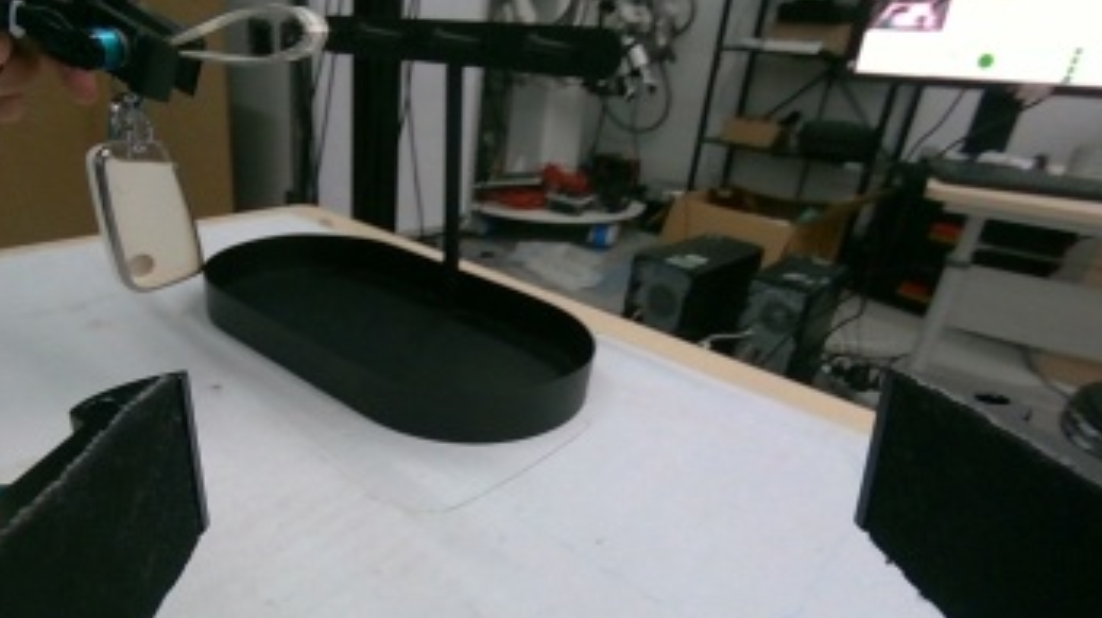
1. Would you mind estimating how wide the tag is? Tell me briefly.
It's about 3.6 centimetres across.
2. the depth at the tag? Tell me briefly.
30.6 centimetres or so.
